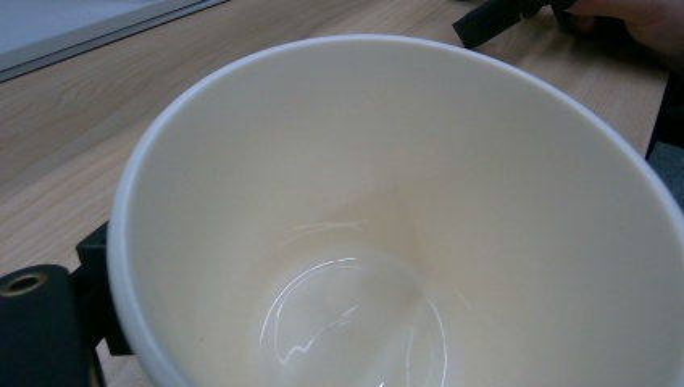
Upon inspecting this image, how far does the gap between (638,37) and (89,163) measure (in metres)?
0.375

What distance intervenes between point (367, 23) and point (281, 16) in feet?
0.231

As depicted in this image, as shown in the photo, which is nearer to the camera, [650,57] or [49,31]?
[49,31]

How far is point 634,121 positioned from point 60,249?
325 mm

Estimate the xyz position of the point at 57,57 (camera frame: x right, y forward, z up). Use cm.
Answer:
(-18.0, 22.0, 8.6)

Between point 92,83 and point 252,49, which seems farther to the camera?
point 252,49

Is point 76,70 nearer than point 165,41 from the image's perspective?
Yes

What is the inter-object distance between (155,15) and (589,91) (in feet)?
1.043

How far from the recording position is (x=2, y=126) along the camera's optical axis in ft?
0.600

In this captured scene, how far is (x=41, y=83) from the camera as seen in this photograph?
209mm

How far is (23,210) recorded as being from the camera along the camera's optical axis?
15.1 cm

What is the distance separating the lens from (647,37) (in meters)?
0.259

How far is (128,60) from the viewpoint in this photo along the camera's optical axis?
0.753ft

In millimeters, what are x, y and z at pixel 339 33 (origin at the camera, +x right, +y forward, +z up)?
(-2, 275, 127)

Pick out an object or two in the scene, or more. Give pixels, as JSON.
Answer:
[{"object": "mug", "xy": [387, 224]}]

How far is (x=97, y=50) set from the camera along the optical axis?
23.5 cm

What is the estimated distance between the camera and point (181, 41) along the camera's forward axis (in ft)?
0.820

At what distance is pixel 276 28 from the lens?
27.2 cm
